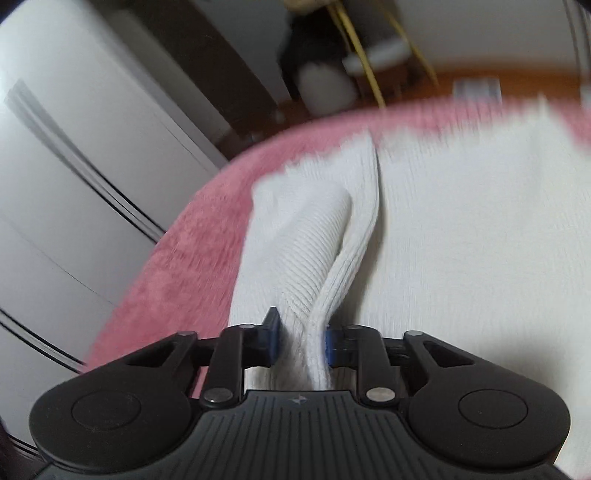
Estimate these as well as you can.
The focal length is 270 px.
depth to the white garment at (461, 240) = 15.0 centimeters
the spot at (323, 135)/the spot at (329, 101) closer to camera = The spot at (323, 135)
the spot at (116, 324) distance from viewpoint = 39.8 centimeters
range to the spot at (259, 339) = 9.7 centimeters
